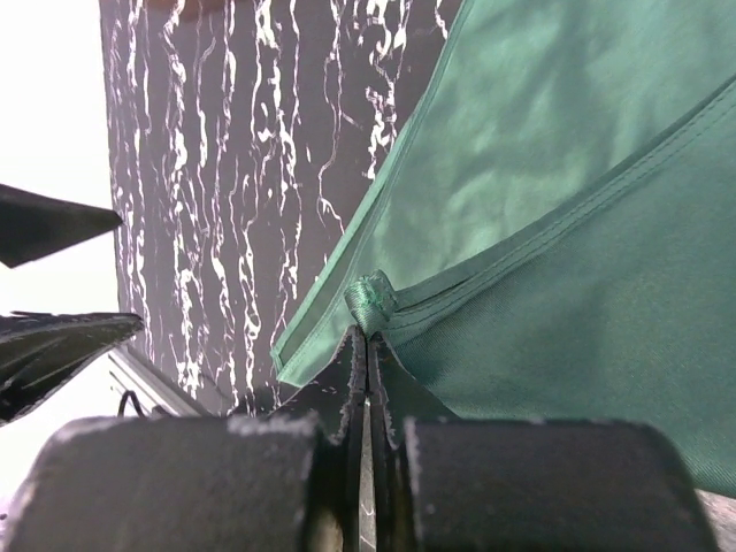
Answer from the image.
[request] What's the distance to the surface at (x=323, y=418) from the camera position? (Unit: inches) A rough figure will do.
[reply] Its depth is about 3 inches.
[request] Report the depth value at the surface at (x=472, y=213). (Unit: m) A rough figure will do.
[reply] I'd estimate 0.25 meters.
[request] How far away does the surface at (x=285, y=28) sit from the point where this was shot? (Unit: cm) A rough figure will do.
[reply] Close to 34 centimeters.
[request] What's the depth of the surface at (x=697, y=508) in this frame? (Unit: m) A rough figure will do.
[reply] I'd say 0.03 meters.
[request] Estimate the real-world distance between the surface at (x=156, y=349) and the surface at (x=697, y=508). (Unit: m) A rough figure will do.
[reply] roughly 0.66 meters
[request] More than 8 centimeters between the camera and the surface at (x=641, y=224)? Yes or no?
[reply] yes
